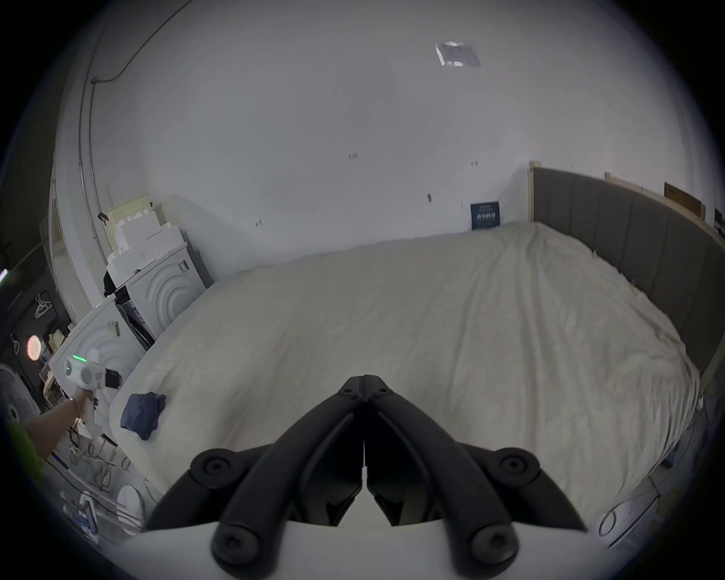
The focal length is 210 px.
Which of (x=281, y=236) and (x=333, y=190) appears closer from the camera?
(x=333, y=190)

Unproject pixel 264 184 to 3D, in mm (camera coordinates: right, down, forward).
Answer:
(-549, -596, 1033)

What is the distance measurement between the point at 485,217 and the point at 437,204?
295 millimetres

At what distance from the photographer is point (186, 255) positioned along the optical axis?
44.52 inches

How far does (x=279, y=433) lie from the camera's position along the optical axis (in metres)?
0.335

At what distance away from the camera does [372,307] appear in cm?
61.3

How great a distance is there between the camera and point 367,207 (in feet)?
3.532

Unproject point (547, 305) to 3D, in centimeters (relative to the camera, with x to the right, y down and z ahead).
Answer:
(47.6, 3.9, 41.7)

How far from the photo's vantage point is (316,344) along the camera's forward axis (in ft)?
1.745

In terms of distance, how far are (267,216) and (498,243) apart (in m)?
1.205

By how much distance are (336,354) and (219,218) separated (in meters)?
1.248

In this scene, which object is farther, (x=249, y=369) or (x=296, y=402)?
(x=249, y=369)

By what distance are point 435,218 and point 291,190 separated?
79.7cm

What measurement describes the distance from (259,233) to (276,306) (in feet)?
2.208

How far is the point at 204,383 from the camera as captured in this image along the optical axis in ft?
1.548

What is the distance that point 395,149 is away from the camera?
905mm

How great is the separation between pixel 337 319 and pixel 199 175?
4.377 feet

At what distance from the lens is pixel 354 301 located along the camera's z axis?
66.0cm

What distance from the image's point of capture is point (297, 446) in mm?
55

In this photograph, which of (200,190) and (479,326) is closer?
(479,326)

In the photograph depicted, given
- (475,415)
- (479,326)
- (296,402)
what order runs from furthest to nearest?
(479,326) → (296,402) → (475,415)

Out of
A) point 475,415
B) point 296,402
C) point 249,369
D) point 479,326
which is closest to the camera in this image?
point 475,415

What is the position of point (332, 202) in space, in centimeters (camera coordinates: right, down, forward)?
(-15.8, -46.9, 107.3)
